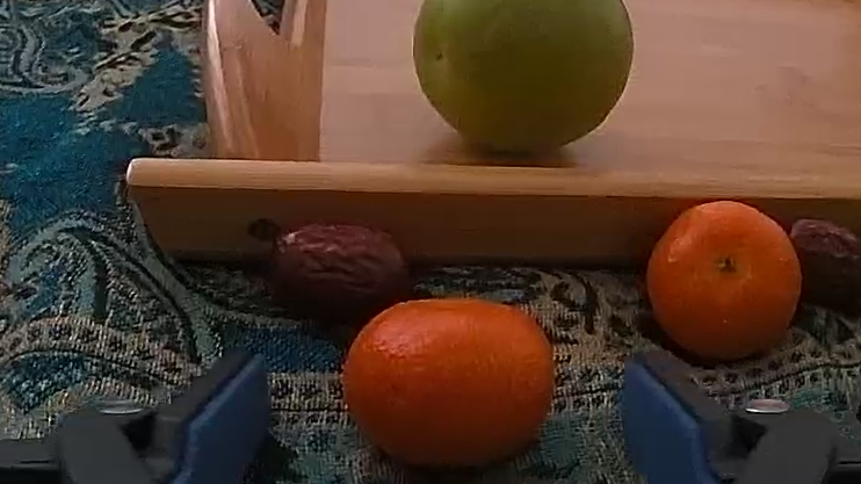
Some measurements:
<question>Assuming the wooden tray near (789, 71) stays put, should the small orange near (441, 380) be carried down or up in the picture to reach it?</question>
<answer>up</answer>
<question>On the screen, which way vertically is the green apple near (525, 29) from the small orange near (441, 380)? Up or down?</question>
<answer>up</answer>
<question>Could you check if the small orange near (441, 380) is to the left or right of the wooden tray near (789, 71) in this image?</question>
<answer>left</answer>
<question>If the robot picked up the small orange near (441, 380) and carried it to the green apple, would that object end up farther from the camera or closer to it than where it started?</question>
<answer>farther</answer>
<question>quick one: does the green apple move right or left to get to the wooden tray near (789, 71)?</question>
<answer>right</answer>
